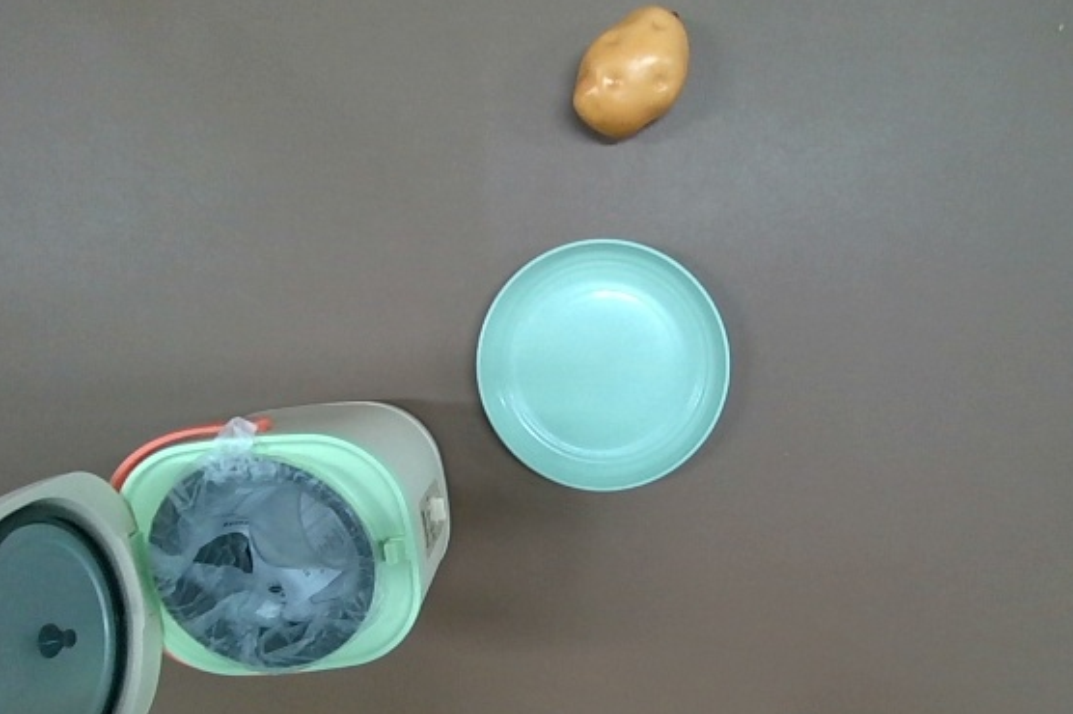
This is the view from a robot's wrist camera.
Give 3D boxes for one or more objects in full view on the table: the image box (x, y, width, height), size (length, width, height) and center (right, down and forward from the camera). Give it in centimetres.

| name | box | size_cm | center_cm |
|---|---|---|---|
| turquoise plate | [477, 239, 252, 251] | [19.3, 19.3, 1.9] | [5.4, 1.0, 60.3] |

